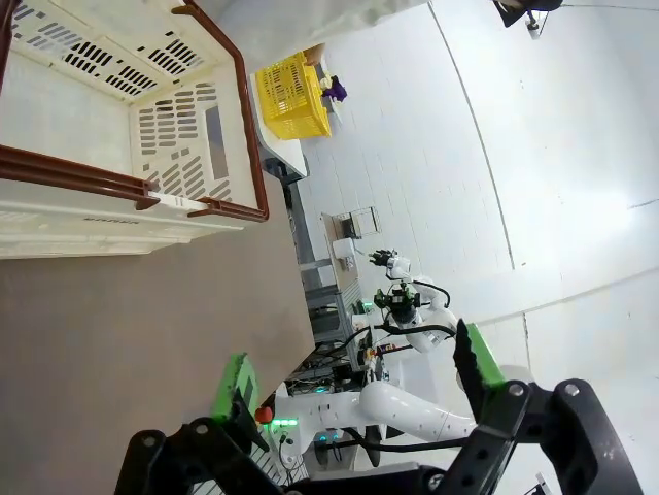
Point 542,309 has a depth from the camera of 12 feet.
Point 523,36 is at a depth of 11 feet.
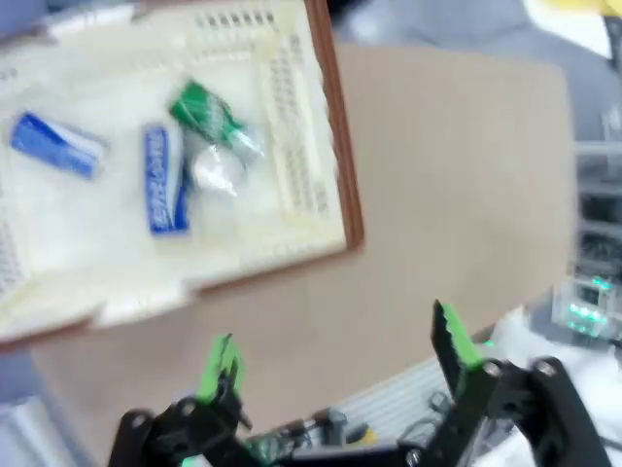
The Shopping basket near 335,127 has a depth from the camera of 1 foot.
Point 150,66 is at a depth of 1 foot.
